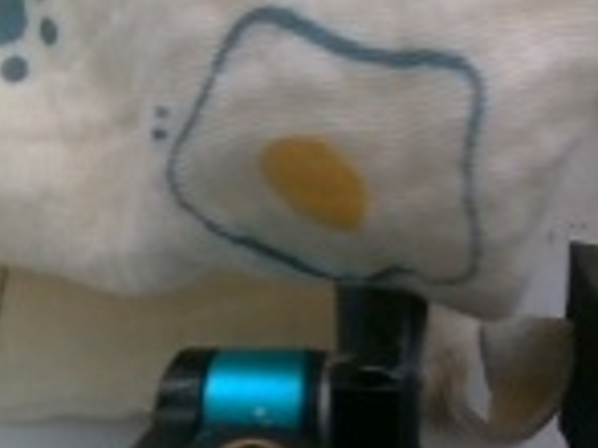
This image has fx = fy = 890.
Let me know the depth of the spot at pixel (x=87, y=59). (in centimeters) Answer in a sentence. The spot at pixel (x=87, y=59) has a depth from the camera of 8.8 centimeters.
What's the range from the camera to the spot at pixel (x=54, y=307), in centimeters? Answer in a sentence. From where the picture was taken, the spot at pixel (x=54, y=307) is about 10.4 centimeters away.
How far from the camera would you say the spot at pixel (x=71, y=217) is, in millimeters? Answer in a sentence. The range from the camera to the spot at pixel (x=71, y=217) is 88 millimeters.
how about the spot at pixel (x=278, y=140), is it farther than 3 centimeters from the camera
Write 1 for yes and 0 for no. 1
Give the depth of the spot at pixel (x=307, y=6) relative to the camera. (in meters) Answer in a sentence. The range from the camera to the spot at pixel (x=307, y=6) is 0.070 meters.
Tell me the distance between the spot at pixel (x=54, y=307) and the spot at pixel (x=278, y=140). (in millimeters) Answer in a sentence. The actual distance between the spot at pixel (x=54, y=307) and the spot at pixel (x=278, y=140) is close to 43 millimeters.
